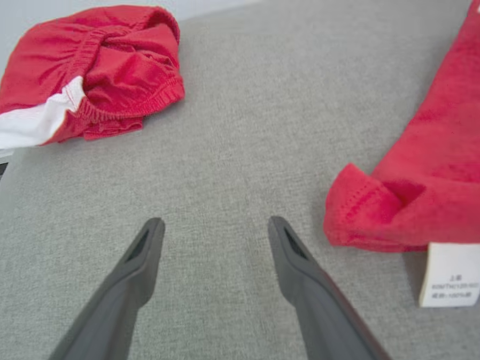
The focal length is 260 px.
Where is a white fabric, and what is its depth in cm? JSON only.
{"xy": [25, 126], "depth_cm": 20.5}
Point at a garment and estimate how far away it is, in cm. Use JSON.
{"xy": [92, 76], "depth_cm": 20.3}
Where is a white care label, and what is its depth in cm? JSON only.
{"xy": [456, 266], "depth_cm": 11.4}
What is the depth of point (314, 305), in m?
0.070
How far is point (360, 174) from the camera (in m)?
0.124
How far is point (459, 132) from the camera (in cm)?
13.2
